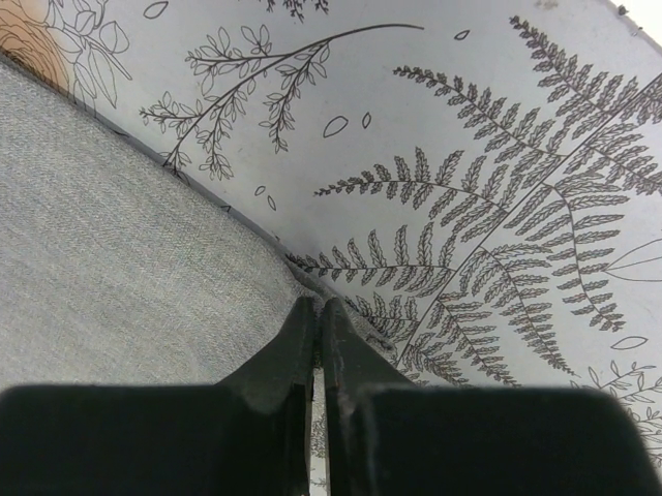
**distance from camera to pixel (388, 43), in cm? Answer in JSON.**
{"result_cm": 11.1}

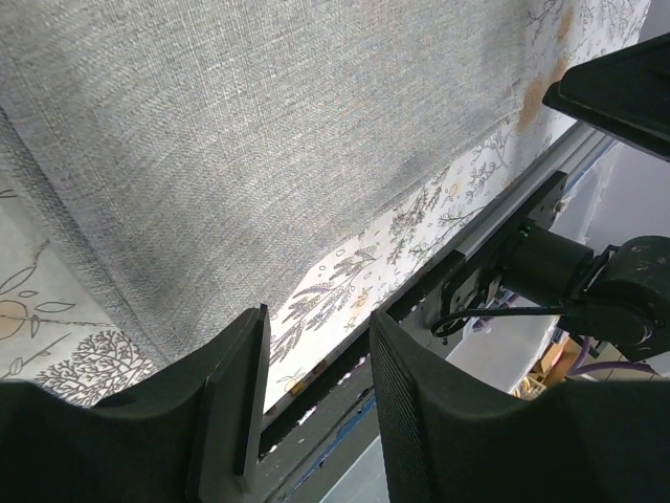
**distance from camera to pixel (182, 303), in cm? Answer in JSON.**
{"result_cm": 16.8}

